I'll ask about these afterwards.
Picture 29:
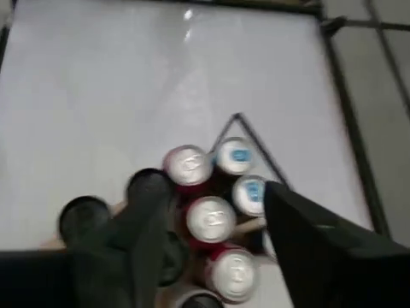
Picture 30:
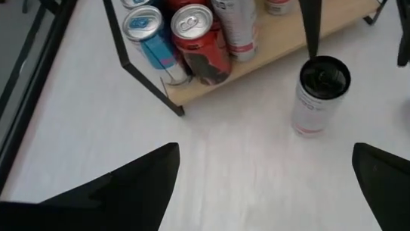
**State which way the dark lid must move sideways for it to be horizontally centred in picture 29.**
Right

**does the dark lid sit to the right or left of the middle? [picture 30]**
Right

